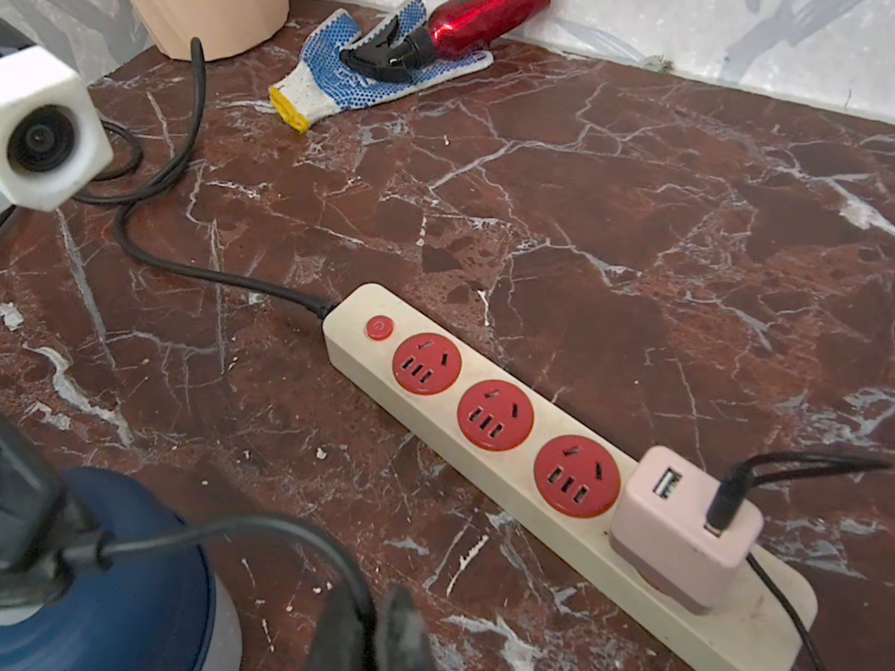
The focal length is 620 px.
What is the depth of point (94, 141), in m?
0.180
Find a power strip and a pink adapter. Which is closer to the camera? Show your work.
Power strip: at (503, 434), depth ≈ 29.6 cm
Pink adapter: at (687, 557), depth ≈ 21.2 cm
Depths: 21.2 < 29.6
Closer to the camera: pink adapter
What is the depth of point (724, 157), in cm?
44.4
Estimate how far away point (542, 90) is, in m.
0.534
